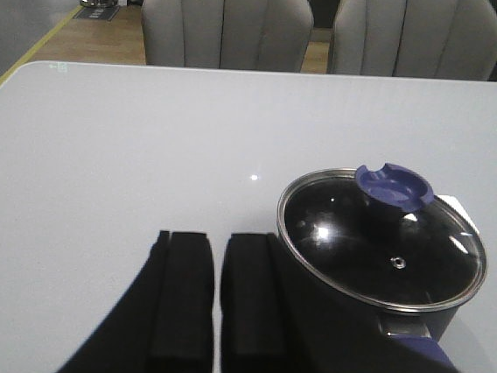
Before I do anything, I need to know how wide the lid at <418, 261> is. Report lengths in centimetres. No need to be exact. My estimate is 11 cm.
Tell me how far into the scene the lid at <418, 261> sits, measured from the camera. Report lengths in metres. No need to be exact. It's about 0.33 m away.
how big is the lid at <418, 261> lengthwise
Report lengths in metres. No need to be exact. Around 0.17 m, longest side.
